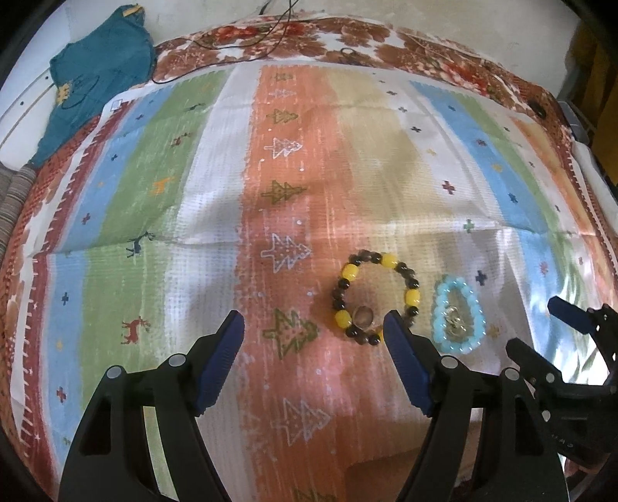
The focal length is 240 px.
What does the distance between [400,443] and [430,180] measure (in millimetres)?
265

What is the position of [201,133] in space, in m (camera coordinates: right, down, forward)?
(-0.146, -0.159, 0.256)

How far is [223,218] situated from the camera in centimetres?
20.6

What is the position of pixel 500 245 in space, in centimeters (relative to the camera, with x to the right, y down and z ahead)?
(21.1, -1.1, 20.7)

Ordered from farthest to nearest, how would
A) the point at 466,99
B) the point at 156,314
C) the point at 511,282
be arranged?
the point at 466,99 > the point at 511,282 > the point at 156,314

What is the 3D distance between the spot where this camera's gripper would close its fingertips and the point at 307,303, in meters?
0.052

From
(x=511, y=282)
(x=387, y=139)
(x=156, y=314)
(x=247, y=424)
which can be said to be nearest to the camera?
(x=247, y=424)

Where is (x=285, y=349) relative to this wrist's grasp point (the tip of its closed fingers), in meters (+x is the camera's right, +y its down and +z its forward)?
(-0.020, 0.035, 0.034)

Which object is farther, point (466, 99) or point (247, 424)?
point (466, 99)

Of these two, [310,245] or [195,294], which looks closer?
[195,294]

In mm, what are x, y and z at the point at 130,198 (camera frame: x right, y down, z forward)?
(-214, -66, 211)

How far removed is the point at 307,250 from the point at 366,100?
28.1 centimetres

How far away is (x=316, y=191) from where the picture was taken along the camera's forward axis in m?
0.226

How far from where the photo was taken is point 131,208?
0.673ft

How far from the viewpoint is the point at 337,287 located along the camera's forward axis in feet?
0.623

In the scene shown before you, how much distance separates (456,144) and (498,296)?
0.234 m

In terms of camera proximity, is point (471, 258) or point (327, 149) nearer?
point (471, 258)

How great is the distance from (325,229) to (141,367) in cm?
20.3

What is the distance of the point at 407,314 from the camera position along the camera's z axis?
180 millimetres

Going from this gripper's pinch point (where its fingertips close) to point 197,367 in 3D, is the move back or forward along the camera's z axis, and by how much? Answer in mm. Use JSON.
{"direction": "back", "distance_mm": 59}

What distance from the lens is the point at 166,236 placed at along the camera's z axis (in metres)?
0.190

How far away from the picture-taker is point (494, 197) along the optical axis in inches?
9.63

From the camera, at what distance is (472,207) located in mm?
229

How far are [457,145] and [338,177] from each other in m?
0.217

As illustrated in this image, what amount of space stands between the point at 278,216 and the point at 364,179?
0.099 meters

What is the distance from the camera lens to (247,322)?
0.171m

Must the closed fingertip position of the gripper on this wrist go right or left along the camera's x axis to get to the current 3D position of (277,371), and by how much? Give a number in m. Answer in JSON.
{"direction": "left", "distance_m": 0.026}
